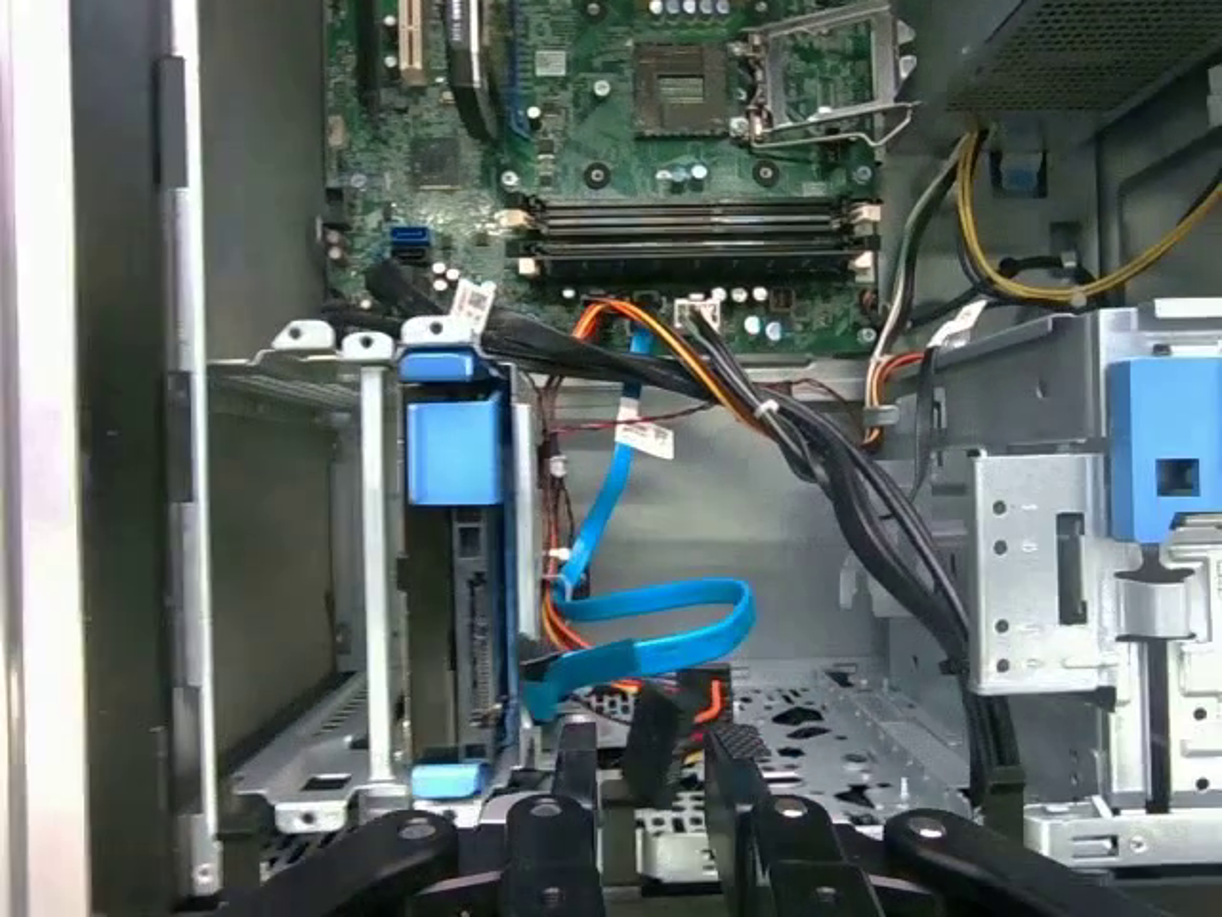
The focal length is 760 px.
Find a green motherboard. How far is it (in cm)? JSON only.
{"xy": [621, 94], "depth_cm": 33.5}
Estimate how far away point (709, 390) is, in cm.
28.2
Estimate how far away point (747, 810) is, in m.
0.12
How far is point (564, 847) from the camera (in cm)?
10.1
